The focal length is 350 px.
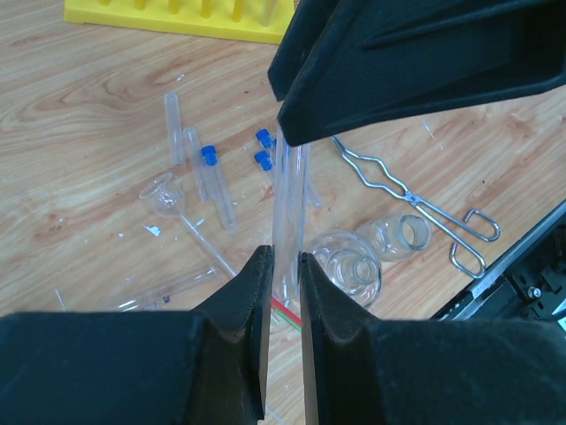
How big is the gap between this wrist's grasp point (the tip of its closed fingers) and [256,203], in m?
0.202

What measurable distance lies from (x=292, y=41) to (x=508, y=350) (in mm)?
125

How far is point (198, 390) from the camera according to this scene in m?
0.038

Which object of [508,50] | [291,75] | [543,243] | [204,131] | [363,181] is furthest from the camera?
[543,243]

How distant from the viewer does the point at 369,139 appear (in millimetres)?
395

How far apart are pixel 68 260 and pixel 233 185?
0.160 meters

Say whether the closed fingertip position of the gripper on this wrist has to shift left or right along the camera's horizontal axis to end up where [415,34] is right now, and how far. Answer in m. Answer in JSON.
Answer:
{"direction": "right", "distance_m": 0.034}

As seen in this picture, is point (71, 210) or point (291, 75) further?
point (71, 210)

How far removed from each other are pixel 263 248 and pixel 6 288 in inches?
10.27

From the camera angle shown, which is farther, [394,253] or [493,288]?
[493,288]

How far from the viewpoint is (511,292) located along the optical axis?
402 mm

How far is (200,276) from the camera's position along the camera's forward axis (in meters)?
0.319

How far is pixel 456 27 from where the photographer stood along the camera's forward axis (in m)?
0.092

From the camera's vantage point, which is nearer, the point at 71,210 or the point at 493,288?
the point at 71,210

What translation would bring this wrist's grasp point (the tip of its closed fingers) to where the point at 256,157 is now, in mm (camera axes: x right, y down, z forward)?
(-32, -77, 200)

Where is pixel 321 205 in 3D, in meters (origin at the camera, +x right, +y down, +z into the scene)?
(0.035, -0.010, 0.363)

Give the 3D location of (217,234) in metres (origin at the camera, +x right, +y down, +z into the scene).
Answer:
(-0.068, 0.018, 0.331)

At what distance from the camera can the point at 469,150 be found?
428 millimetres

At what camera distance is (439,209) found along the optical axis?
39.7 cm

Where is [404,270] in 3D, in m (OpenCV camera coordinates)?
(0.125, 0.059, 0.372)

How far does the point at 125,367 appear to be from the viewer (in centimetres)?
3.1

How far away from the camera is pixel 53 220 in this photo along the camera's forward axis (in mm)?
298

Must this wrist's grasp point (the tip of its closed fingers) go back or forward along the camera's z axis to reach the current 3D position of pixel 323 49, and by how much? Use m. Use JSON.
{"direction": "back", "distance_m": 0.056}

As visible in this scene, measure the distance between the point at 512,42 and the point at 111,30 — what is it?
1.226 ft

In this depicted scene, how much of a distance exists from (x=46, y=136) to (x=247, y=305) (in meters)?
0.321

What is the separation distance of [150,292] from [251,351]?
268 millimetres

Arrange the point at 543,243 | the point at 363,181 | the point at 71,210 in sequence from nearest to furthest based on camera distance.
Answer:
the point at 71,210
the point at 363,181
the point at 543,243
